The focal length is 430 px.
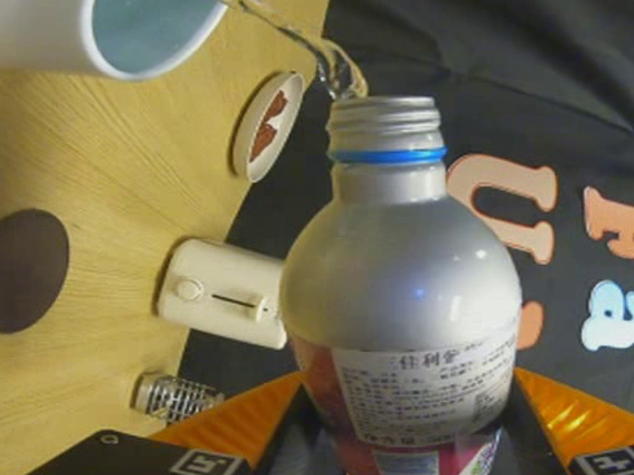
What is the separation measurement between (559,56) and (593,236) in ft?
1.736

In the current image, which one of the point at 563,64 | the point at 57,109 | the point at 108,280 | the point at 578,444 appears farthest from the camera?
the point at 563,64

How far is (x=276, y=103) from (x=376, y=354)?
62.1cm

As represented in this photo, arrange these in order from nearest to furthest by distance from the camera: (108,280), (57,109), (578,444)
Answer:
(578,444)
(57,109)
(108,280)

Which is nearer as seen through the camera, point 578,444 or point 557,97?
point 578,444

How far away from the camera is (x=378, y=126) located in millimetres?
93

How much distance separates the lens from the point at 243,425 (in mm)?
110

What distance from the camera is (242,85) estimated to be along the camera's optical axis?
1.659ft

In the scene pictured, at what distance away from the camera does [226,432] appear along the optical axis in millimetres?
105

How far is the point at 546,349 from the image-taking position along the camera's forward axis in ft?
2.756

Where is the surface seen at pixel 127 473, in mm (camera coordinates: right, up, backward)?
(-46, -59, -74)

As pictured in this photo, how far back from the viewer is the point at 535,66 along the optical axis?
0.865m

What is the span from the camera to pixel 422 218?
96 mm

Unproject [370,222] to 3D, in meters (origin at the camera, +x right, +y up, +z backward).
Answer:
(0.012, 0.004, -0.098)

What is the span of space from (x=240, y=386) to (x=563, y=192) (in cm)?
90.5

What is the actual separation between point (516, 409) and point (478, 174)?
2.996 ft

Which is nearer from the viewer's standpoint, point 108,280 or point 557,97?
point 108,280

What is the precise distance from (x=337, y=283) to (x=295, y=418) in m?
0.056

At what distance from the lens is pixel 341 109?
97 mm

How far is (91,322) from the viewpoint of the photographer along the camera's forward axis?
359mm

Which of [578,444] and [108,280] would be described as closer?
[578,444]

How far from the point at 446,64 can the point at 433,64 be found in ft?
0.110

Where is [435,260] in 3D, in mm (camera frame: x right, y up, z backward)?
(26, -6, -91)
